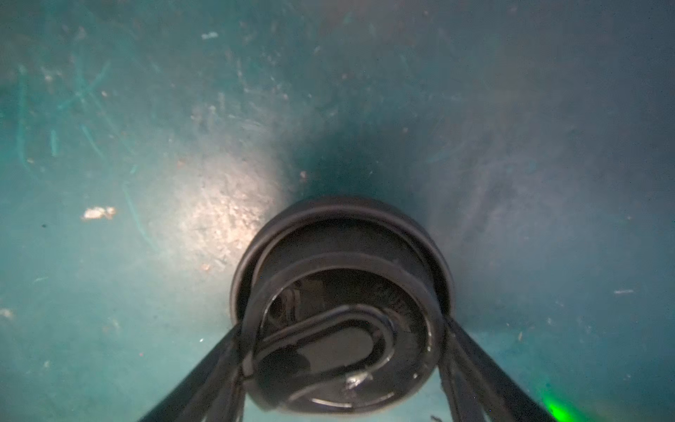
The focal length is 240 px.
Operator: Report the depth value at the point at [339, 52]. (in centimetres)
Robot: 7.8
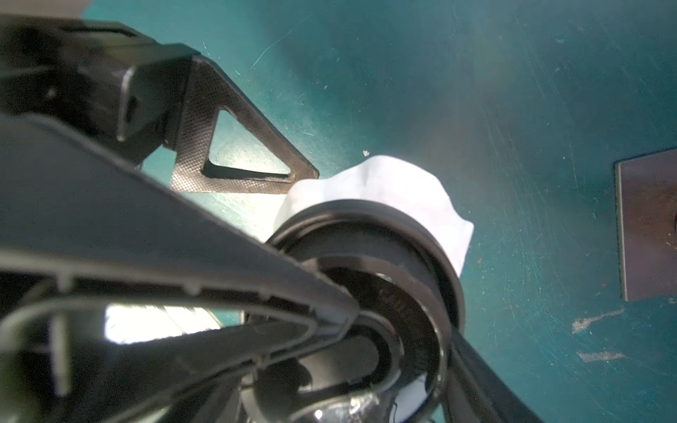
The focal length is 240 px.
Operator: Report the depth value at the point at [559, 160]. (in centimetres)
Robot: 24.2
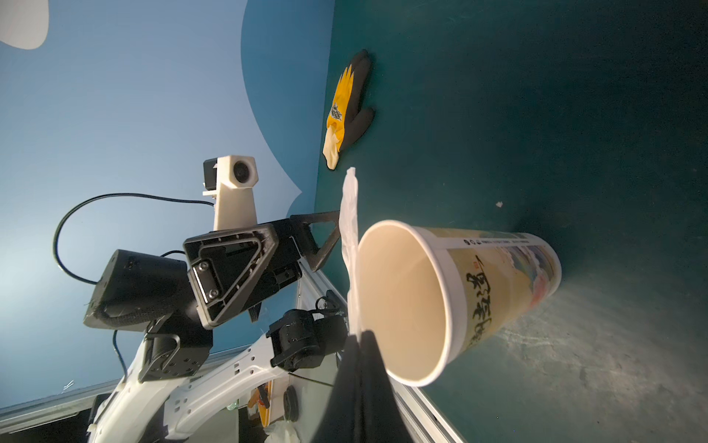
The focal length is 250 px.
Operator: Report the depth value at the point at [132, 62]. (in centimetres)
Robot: 49.1
